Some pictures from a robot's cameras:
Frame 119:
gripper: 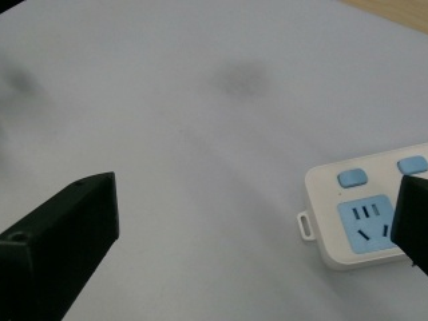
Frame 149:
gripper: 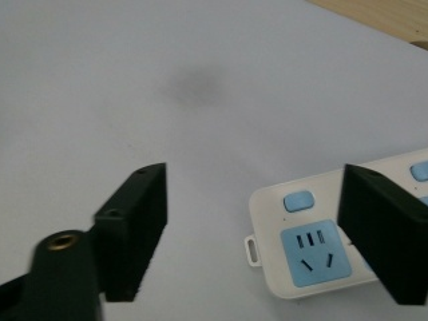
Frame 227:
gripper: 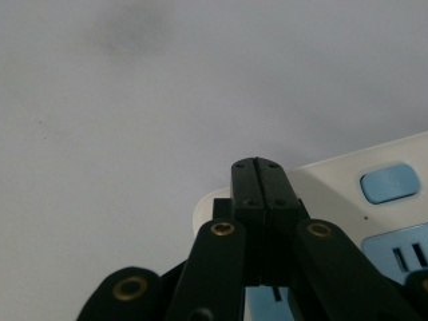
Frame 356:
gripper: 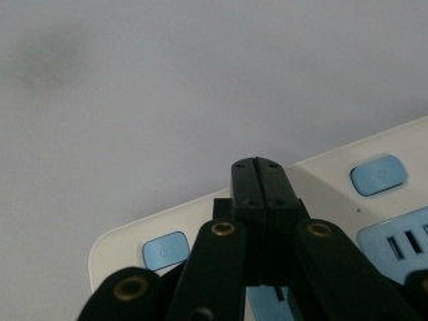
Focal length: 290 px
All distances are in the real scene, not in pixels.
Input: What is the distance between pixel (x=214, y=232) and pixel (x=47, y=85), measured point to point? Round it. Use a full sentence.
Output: Pixel (x=47, y=85) lies at a distance from pixel (x=214, y=232) of about 17cm.
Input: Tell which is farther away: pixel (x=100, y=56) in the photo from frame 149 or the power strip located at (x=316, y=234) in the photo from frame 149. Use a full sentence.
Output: Of pixel (x=100, y=56) in the photo from frame 149 and the power strip located at (x=316, y=234) in the photo from frame 149, the one farther from the camera is pixel (x=100, y=56) in the photo from frame 149.
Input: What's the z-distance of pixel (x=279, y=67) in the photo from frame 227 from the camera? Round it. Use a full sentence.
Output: The z-distance from the camera to pixel (x=279, y=67) in the photo from frame 227 is 16cm.
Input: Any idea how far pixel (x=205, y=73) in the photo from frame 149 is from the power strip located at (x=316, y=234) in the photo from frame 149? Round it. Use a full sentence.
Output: The straight-line distance between pixel (x=205, y=73) in the photo from frame 149 and the power strip located at (x=316, y=234) in the photo from frame 149 is 19cm.
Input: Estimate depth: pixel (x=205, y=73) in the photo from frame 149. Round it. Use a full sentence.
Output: Measured from the camera, pixel (x=205, y=73) in the photo from frame 149 is 29cm away.
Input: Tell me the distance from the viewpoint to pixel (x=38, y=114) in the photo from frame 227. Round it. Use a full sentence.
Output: Pixel (x=38, y=114) in the photo from frame 227 sits 19cm from the camera.
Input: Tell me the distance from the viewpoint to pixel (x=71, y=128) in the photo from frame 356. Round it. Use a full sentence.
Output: The depth of pixel (x=71, y=128) in the photo from frame 356 is 17cm.
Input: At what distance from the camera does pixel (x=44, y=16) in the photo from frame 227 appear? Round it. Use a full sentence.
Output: From the look of it, pixel (x=44, y=16) in the photo from frame 227 is 22cm from the camera.
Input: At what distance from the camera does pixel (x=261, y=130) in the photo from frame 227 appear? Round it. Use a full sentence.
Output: Seen from the camera, pixel (x=261, y=130) in the photo from frame 227 lies at a depth of 15cm.
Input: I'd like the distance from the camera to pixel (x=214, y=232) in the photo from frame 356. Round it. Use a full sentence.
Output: Seen from the camera, pixel (x=214, y=232) in the photo from frame 356 lies at a depth of 7cm.
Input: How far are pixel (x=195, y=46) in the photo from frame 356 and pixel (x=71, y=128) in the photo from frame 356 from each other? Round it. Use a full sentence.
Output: The segment joining pixel (x=195, y=46) in the photo from frame 356 and pixel (x=71, y=128) in the photo from frame 356 has a length of 9cm.
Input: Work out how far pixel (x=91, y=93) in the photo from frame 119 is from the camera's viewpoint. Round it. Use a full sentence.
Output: The z-distance from the camera to pixel (x=91, y=93) in the photo from frame 119 is 34cm.
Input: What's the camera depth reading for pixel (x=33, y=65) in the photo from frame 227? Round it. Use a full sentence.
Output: The picture puts pixel (x=33, y=65) in the photo from frame 227 at a depth of 21cm.
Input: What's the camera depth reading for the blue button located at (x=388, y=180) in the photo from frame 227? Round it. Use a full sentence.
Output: The blue button located at (x=388, y=180) in the photo from frame 227 has a depth from the camera of 10cm.
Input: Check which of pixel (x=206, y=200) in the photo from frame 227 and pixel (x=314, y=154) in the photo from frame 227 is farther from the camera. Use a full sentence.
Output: Of pixel (x=206, y=200) in the photo from frame 227 and pixel (x=314, y=154) in the photo from frame 227, the more remote from the camera is pixel (x=314, y=154) in the photo from frame 227.
